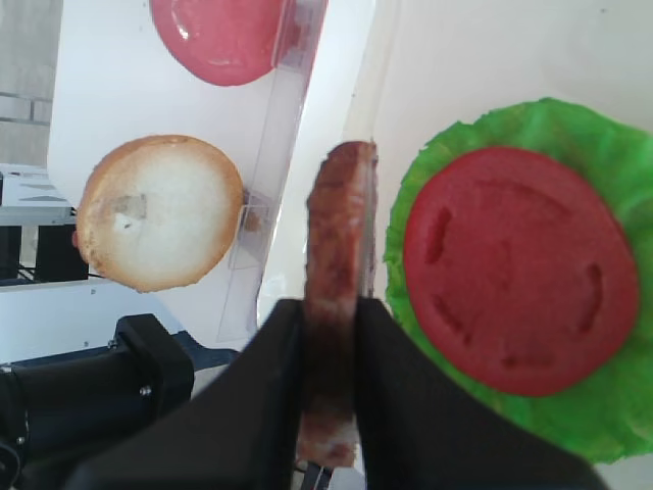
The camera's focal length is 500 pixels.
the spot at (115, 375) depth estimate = 0.404m
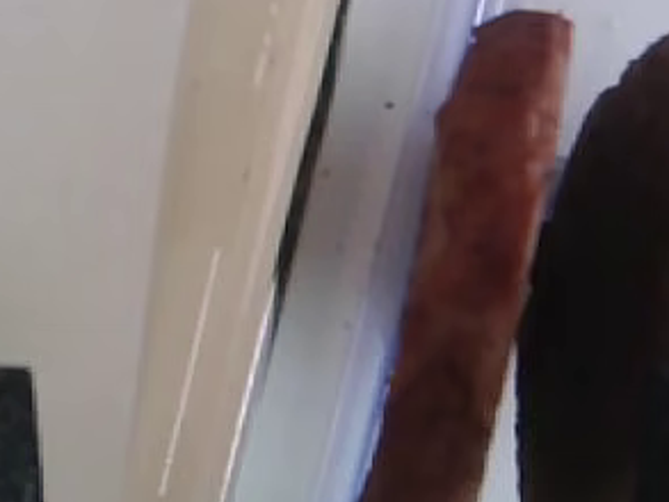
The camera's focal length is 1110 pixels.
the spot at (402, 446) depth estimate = 0.126m
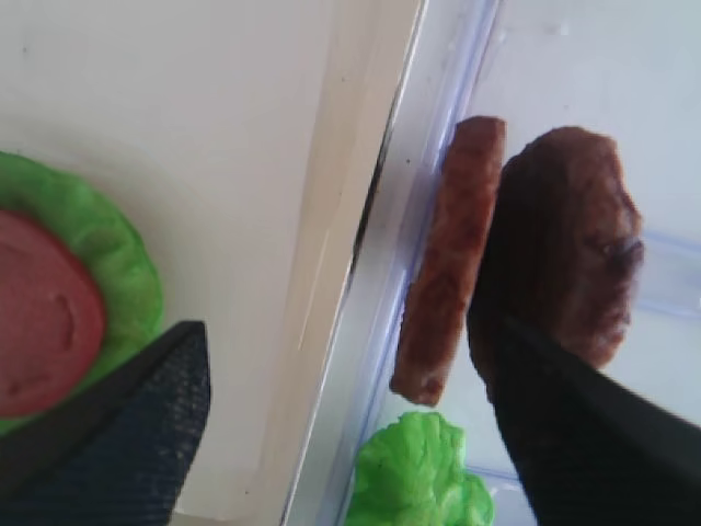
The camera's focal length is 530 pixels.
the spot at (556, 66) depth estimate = 0.205m
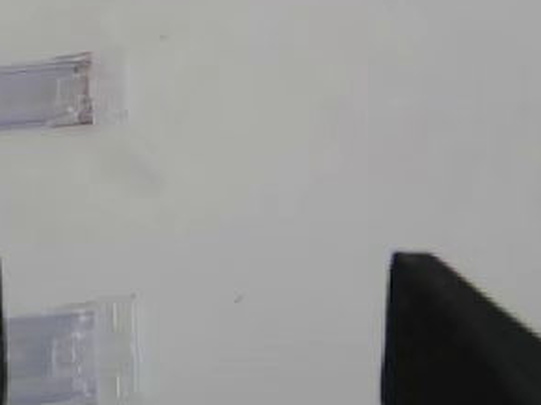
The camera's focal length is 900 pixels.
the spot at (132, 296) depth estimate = 0.351m
